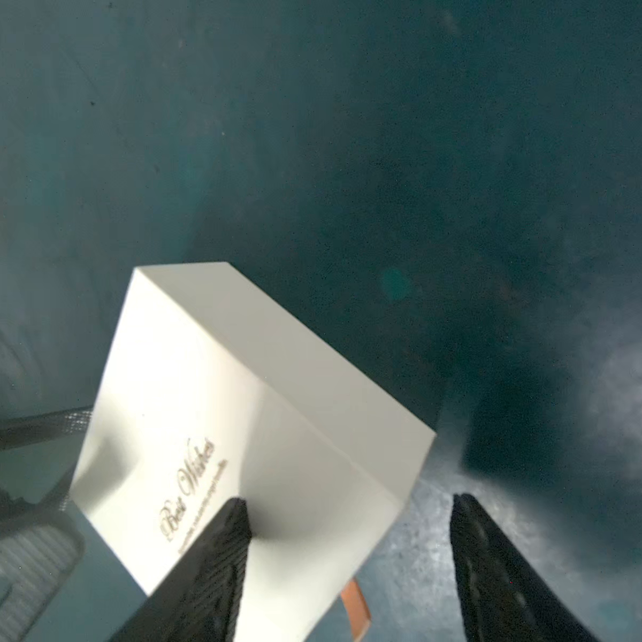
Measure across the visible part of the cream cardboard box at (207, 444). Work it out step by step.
Actual size ~ 9.5 cm
Endpoints: (106, 366), (361, 563)
Apparent size = sqrt((361 - 106)**2 + (563 - 366)**2) = 322 px
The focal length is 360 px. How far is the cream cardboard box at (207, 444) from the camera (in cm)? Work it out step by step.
Distance from the camera = focal length * actual size / apparent size = 360 * 9.5 / 322 = 10.6 cm
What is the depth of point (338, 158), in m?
0.115
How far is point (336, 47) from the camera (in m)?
0.111
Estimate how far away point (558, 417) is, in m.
0.099
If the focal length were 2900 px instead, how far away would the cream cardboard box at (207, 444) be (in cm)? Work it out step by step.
Distance from the camera = focal length * actual size / apparent size = 2900 * 9.5 / 322 = 85.6 cm
